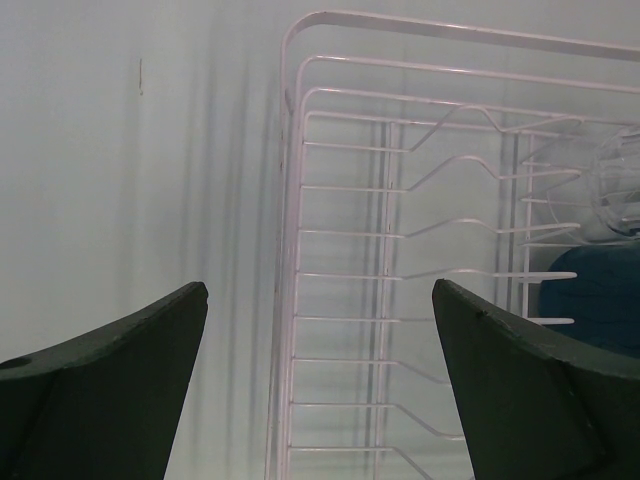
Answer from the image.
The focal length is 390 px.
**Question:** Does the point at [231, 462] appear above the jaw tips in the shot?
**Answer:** no

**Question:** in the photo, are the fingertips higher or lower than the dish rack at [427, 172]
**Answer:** lower

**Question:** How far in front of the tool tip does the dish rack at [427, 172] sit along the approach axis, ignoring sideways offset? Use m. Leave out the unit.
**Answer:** 0.149

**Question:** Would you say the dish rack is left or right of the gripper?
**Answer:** right

